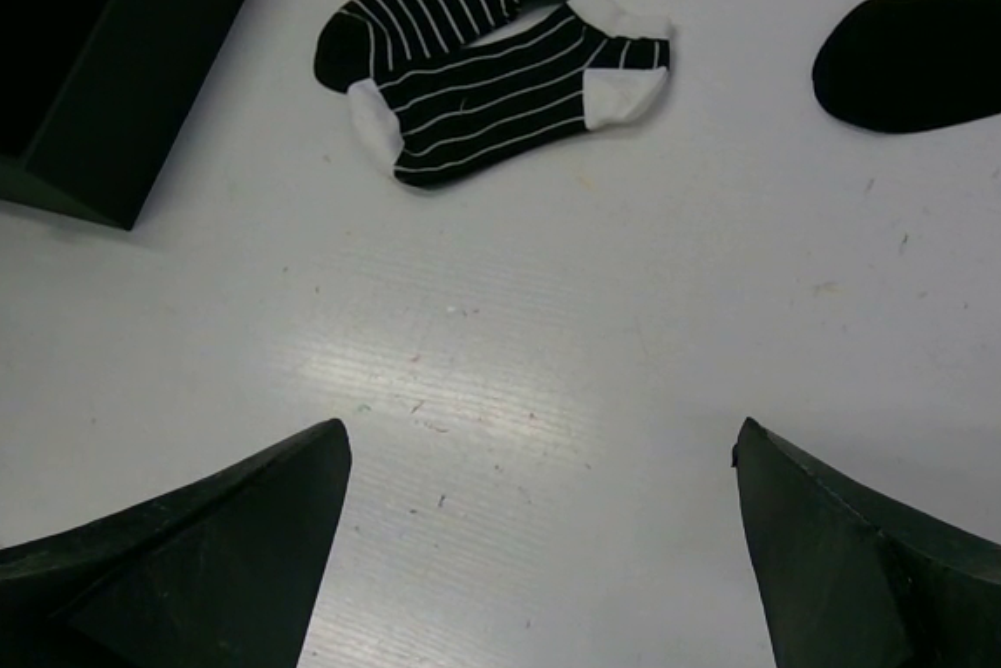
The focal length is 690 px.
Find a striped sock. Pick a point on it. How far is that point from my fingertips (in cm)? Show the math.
Where the fingertips would meet: pixel (538, 441), depth ≈ 14.9 cm
Striped sock: pixel (586, 70), depth ≈ 39.8 cm
Ahead = object depth - fingertip depth = 39.8 - 14.9 = 24.9 cm
Right of the fingertips ≈ 1.9 cm
Down from the fingertips ≈ -18.4 cm
Total distance = sqrt(ahead^2 + right^2 + down^2) = sqrt(24.9^2 + 1.9^2 + (-18.4)^2) = 31.0 cm
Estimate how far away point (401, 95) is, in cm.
41.2
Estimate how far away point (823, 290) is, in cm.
34.9
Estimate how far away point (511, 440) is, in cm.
35.4
